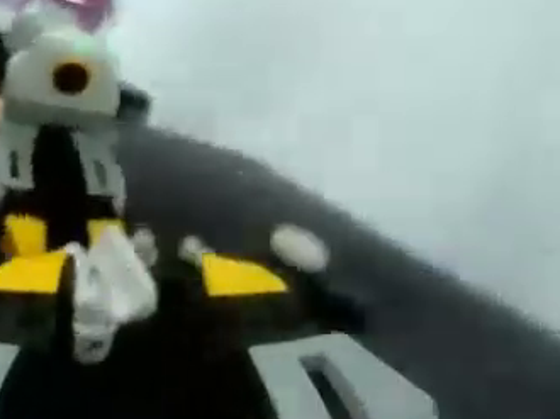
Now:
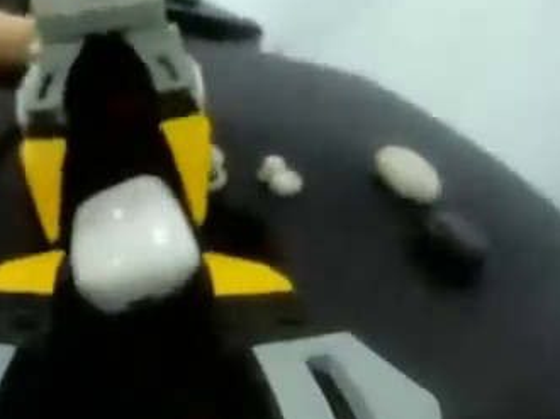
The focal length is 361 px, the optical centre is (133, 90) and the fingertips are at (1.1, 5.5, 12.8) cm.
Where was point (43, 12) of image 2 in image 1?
[15, 97]
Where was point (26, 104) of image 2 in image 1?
out of view
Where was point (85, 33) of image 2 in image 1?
[46, 122]
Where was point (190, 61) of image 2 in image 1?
[118, 173]
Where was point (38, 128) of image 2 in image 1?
[13, 203]
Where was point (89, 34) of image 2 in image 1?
[46, 124]
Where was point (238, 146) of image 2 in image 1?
[159, 226]
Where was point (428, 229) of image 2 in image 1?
[322, 292]
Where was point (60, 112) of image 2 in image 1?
[31, 192]
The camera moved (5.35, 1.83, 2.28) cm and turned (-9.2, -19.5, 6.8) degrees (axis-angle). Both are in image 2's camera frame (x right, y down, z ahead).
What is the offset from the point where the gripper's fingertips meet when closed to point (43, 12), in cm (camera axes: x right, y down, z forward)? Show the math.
Same point in image 1: (15, 97)
Lens distortion: small
Without the rotation = (15, 97) rotated by (9.2, 19.5, -6.8) degrees = (140, 46)
Disparity in x = 140 − 43 = 97 px
Pixels from centre = 140 − 133 = 7 px
Depth = (focal length × move right − pixels from centre × move ahead) / disparity = (361 × 5.35 − 7 × 2.28) / 97 = (1931.35 − 15.96) / 97 = 1915.39 / 97 = 19.7 cm
Right of the camera ≈ -5.1 cm
Down from the camera ≈ -4.4 cm
Offset = (right, down, depth) − fingertips = (-5.1, -4.4, 19.7) − (1.1, 5.5, 12.8) = (-6.2, -9.9, 6.9) cm
If I closed now, would that point be between the fingertips? no
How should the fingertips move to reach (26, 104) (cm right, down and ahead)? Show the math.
Same point in image 1: out of view, so can't triangulate
Estimated depth ≈ 17.5 cm
Right of the camera ≈ -5.4 cm
Down from the camera ≈ 0.7 cm
Offset = (right, down, depth) − fingertips = (-5.4, 0.7, 17.5) − (1.1, 5.5, 12.8) = (-6.5, -4.8, 4.7) cm
If I closed now, would that point be between the fingertips? no
